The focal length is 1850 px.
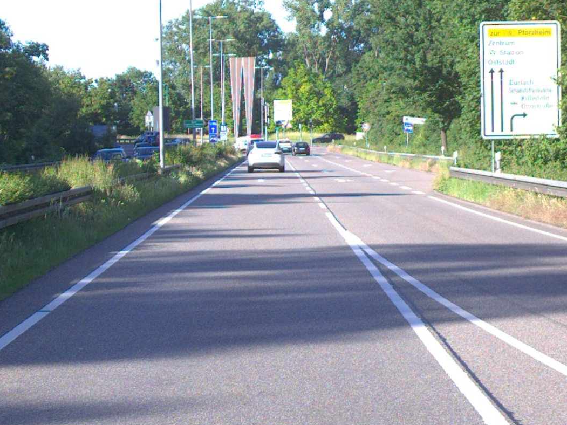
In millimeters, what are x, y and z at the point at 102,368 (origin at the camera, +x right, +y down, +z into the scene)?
(-1278, 1090, 13077)

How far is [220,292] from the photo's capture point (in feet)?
64.0

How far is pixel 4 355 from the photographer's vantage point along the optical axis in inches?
546

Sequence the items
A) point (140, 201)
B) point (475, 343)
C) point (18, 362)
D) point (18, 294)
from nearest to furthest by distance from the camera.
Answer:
point (18, 362), point (475, 343), point (18, 294), point (140, 201)

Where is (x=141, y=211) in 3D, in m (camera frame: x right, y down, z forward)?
(-2.87, -0.02, 37.23)

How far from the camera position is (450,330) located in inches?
628

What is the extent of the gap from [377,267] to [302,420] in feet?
43.6

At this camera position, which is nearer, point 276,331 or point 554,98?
point 276,331

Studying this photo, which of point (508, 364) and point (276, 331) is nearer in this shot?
point (508, 364)

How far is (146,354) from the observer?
555 inches

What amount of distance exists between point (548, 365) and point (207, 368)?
2.48 meters

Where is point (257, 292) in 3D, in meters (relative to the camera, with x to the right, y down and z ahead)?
(-0.27, 0.84, 19.57)

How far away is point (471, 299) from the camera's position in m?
19.0

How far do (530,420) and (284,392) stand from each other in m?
1.85

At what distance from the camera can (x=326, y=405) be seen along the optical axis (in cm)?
1120

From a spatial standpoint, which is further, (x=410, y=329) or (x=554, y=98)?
(x=554, y=98)

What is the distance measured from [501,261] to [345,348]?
10.7 metres

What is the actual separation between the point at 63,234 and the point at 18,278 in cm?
589

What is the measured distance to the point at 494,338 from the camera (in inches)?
604

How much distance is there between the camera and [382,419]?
10.7 m

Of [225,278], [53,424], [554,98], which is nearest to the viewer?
[53,424]

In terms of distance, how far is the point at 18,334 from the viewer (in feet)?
50.2

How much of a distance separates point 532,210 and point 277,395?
27469 millimetres
